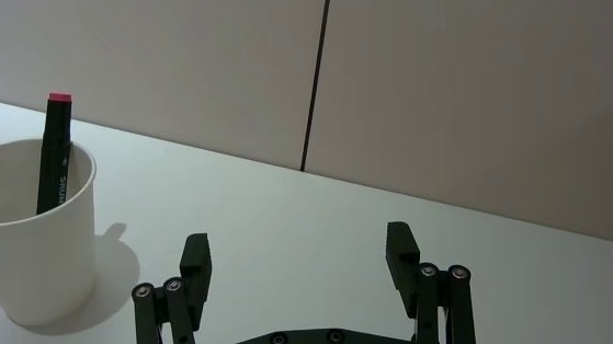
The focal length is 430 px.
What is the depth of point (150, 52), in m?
0.475
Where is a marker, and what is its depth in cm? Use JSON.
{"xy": [55, 150], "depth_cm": 30.2}
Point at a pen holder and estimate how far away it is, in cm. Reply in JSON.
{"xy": [22, 249], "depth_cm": 25.6}
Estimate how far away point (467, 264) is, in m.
0.414
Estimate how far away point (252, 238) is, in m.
0.411
